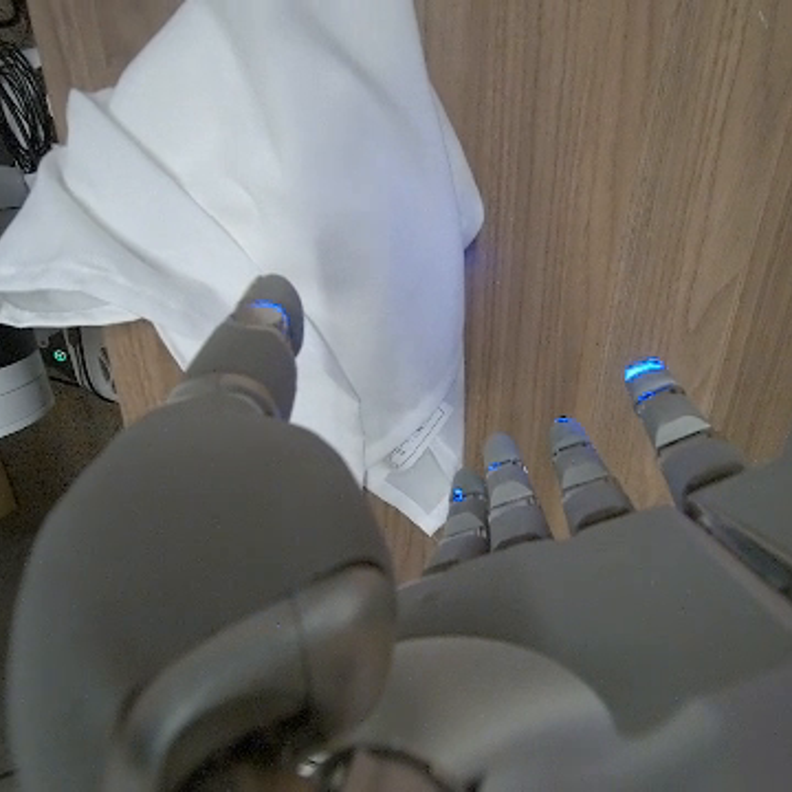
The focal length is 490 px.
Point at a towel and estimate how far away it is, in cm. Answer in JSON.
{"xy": [278, 199], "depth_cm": 21.8}
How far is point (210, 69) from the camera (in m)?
0.21
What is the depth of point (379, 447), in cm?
30.3
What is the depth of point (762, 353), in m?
0.33
